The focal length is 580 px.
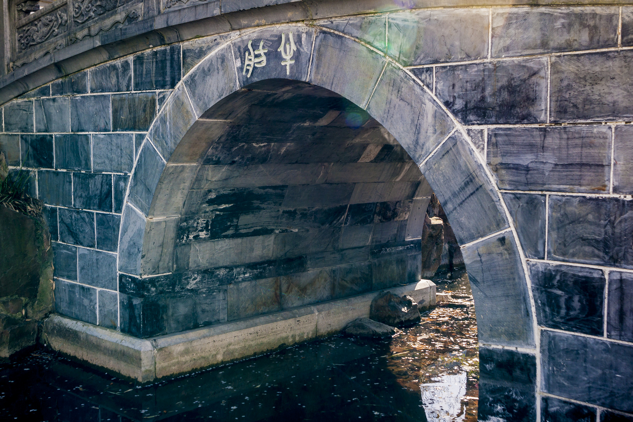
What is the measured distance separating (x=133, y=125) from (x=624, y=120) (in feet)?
13.5

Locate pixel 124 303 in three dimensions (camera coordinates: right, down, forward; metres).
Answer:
(-1.83, 0.88, 5.54)

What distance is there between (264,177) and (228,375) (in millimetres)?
1961

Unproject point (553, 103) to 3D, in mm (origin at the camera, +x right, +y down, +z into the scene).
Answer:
(1213, -551, 2979)

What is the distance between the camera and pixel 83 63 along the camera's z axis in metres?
5.79

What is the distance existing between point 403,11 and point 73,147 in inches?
156

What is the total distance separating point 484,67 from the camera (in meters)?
3.20

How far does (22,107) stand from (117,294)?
8.43 feet

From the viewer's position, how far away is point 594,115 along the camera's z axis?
9.39 feet

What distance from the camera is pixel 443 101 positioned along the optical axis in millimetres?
3377

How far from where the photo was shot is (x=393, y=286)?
300 inches

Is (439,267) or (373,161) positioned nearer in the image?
(373,161)

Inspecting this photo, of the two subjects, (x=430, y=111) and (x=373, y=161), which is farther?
(x=373, y=161)

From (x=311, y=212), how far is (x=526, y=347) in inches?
144

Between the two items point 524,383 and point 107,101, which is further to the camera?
point 107,101

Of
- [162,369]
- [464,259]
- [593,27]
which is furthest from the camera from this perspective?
[162,369]

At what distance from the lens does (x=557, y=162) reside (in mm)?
2986

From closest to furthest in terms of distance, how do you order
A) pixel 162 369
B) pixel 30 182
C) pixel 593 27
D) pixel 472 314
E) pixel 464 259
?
pixel 593 27 → pixel 464 259 → pixel 162 369 → pixel 30 182 → pixel 472 314

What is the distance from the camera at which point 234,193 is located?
573 cm

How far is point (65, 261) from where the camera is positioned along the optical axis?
6211 mm

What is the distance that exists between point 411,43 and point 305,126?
2.07m

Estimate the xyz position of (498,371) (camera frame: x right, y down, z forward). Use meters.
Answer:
(1.00, 0.88, 3.21)

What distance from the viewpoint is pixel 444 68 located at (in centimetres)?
336
